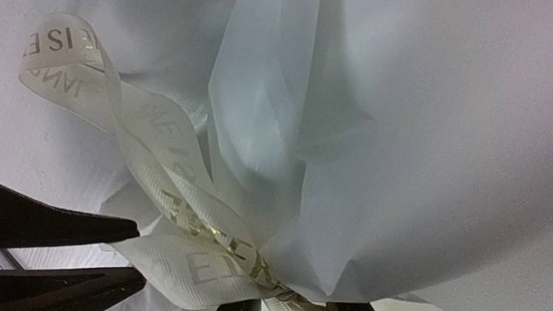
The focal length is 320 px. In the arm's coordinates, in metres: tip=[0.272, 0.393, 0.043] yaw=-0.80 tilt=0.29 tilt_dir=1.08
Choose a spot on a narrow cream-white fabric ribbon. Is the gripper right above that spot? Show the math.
Narrow cream-white fabric ribbon: pixel (212, 267)
Going straight down, the gripper lands at: (305, 231)
Error right in the image ≈ -0.023 m
Error up in the image ≈ 0.015 m (as if seen from straight overhead; perspective puts the point's pixel below the landing spot)
Image right, in the arm's axes = (cos(yaw), sin(yaw)) = (cos(-0.80), sin(-0.80)) = (0.697, -0.717)
Image up, in the arm's axes = (-sin(yaw), cos(yaw)) = (0.717, 0.697)
Move = error right * image right + error up * image up = -0.023 * (0.697, -0.717) + 0.015 * (0.717, 0.697) = (-0.005, 0.027) m
Goal = tip + move = (0.272, 0.393) + (-0.005, 0.027) = (0.267, 0.420) m
Distance to move = sqrt((-0.005)^2 + 0.027^2) = 0.027 m
Lined up (within 0.02 m)? 0.027 >= 0.02, so no
